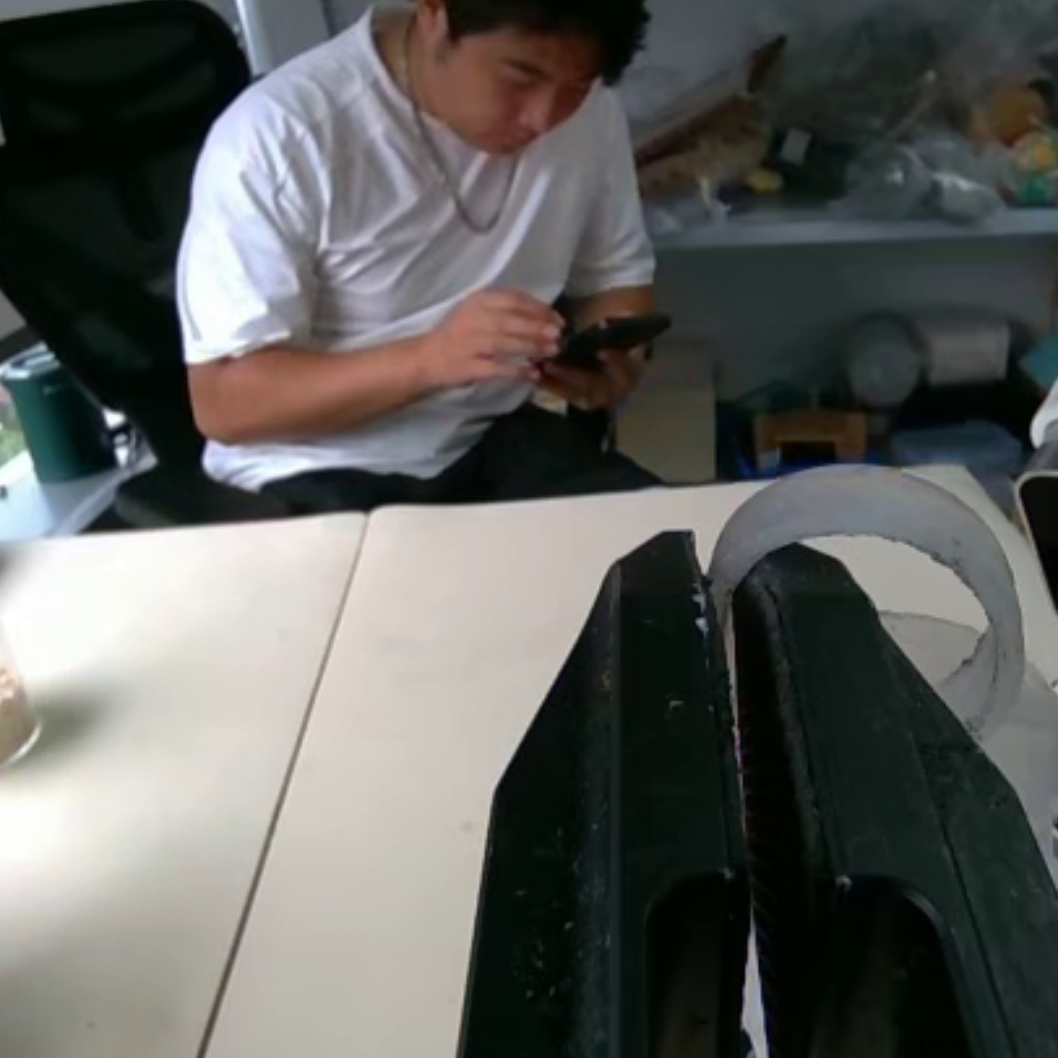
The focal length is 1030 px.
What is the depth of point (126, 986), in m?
0.34
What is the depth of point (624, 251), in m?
1.16
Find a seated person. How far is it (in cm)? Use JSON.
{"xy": [433, 222], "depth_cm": 100.0}
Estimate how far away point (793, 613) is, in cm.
7.8
